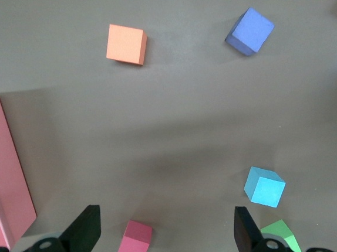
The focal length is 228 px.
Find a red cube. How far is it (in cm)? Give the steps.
Location: (134, 241)
Endpoints: (122, 238), (148, 247)
Size in pixels = sqrt((148 - 122)^2 + (247 - 238)^2) = 28 px
Actual size: about 6.0 cm
Depth = focal length * actual size / size in pixels = 228 * 6.0 / 28 = 48.9 cm
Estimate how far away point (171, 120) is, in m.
0.501
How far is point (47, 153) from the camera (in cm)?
50.5
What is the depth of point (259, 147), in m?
0.523
